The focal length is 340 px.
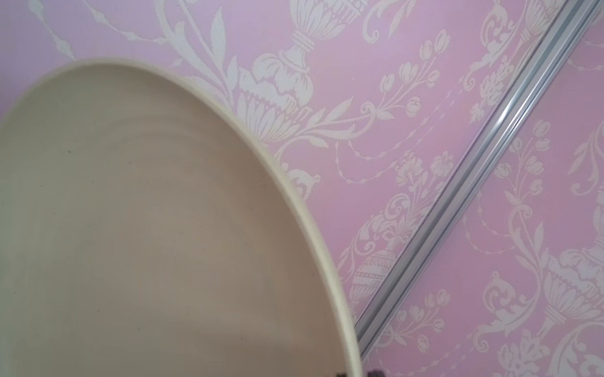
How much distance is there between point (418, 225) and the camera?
0.533m

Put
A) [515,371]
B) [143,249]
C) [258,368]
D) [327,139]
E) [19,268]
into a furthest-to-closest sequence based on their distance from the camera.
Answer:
1. [515,371]
2. [327,139]
3. [19,268]
4. [143,249]
5. [258,368]

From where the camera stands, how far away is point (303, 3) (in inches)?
12.09

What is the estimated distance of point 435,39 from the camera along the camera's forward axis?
0.378m

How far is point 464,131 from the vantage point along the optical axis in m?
0.473

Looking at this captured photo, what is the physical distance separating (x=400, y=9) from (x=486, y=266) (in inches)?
13.69

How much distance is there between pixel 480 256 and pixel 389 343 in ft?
0.683

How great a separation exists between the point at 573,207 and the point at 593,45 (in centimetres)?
21.6

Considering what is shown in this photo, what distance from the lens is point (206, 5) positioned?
28.1cm

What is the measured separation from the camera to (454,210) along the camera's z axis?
0.498m

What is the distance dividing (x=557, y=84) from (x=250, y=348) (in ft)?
1.766

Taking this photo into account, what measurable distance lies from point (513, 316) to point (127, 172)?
0.480 metres

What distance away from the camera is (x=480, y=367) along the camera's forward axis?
0.441m

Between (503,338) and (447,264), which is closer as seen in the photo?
(503,338)

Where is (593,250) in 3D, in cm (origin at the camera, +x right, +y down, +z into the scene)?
(35.9, 7.1, 36.9)

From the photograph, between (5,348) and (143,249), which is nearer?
(143,249)

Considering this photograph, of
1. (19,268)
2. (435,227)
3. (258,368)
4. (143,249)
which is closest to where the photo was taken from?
(258,368)

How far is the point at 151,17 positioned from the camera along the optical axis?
27.2cm

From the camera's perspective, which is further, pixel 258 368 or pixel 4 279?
pixel 4 279

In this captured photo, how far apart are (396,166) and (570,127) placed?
24.7 cm

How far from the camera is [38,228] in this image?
16.1 centimetres

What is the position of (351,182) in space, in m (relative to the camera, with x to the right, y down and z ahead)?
(0.064, -0.007, 0.428)

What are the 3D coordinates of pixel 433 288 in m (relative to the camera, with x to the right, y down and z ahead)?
(0.213, 0.151, 0.523)
